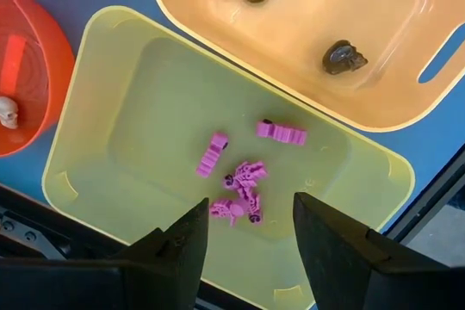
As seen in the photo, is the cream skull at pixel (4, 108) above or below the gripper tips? Above
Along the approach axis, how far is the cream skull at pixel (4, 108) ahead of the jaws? 11.1cm
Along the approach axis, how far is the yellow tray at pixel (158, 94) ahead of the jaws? 11.4cm
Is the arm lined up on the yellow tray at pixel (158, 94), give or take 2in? No
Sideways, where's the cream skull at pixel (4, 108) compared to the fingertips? 17.2cm left
